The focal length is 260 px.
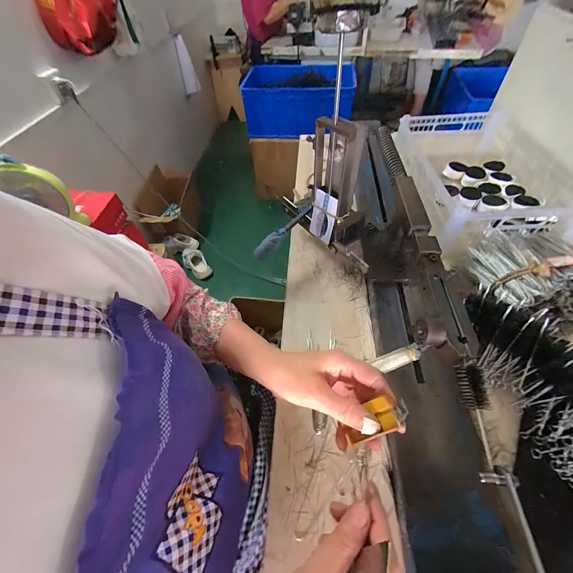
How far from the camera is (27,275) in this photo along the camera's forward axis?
153mm

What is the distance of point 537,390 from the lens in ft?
1.153

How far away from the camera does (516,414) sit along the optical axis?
0.358 metres

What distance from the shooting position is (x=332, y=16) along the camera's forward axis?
0.243 meters

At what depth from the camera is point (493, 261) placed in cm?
46.9

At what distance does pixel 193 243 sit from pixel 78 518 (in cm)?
154.7

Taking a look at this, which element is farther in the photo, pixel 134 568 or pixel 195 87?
pixel 195 87

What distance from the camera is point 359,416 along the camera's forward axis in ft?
0.733

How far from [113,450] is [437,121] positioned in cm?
87.6

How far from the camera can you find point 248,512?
1.056 ft

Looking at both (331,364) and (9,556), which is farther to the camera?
(331,364)

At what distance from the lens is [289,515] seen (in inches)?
12.76

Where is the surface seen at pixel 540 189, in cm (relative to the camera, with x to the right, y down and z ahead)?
(57.6, -21.9, 58.2)

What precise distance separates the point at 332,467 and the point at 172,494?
0.234 m

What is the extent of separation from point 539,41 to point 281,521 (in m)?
1.018

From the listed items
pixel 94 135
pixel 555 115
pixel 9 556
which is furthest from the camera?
pixel 94 135

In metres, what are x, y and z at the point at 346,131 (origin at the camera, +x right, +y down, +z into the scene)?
(0.078, -0.202, 0.335)

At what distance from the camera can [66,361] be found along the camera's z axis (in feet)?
0.509

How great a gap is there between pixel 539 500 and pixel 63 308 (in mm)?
539

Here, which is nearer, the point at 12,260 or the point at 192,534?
the point at 12,260

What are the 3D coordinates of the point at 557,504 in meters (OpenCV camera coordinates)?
(0.326, 0.262, 0.309)

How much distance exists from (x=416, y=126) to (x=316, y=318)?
0.581 m

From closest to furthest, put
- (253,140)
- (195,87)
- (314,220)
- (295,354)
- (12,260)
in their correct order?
(12,260) < (295,354) < (314,220) < (253,140) < (195,87)
